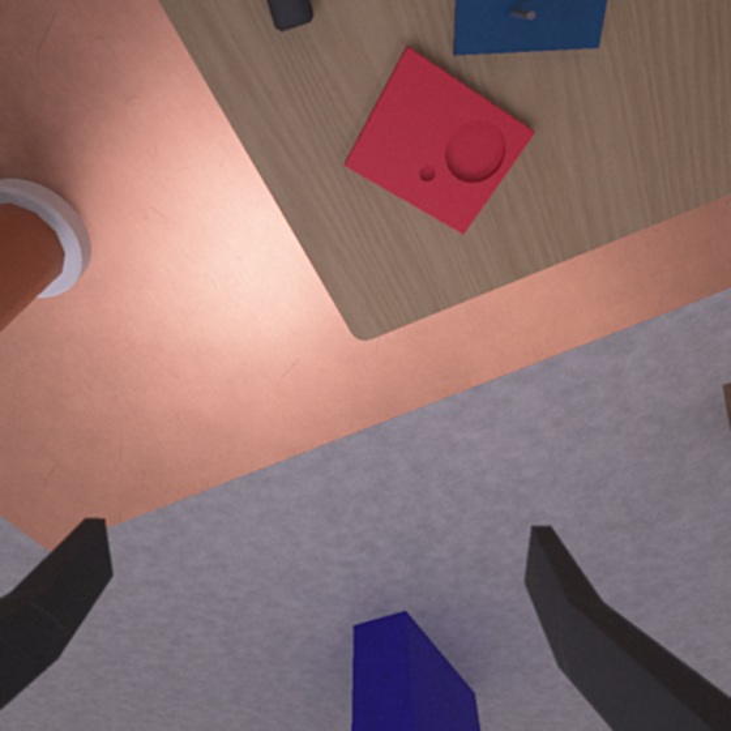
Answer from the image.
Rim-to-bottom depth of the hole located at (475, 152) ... 8 millimeters
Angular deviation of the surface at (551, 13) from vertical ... 90°
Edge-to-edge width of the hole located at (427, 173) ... 11 millimeters
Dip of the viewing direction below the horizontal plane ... 55°
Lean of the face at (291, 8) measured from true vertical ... 87°
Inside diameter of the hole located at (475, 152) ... 43 millimeters
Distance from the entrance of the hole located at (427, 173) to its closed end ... 5 millimeters
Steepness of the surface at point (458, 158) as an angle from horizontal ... 0°
